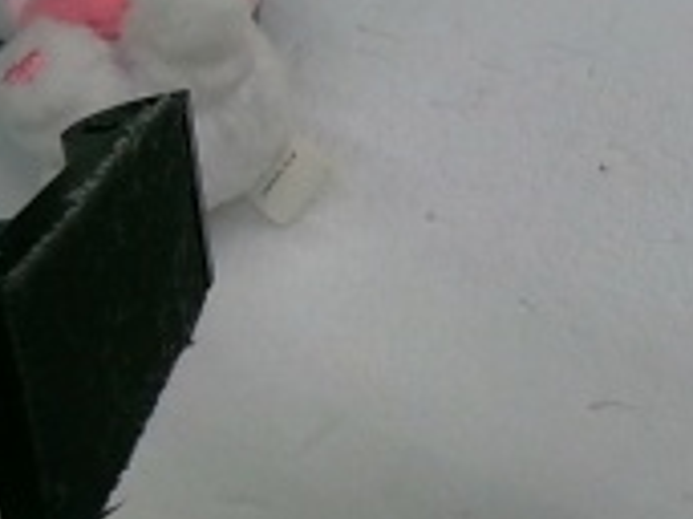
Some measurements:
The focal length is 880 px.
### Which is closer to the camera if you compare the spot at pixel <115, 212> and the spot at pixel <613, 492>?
the spot at pixel <115, 212>

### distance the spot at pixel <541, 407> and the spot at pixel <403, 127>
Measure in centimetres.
approx. 8.2 cm

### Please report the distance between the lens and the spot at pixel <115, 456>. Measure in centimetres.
approx. 8.6 cm

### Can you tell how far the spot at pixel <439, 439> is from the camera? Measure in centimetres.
approx. 15.6 cm

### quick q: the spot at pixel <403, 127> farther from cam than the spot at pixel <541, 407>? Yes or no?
yes

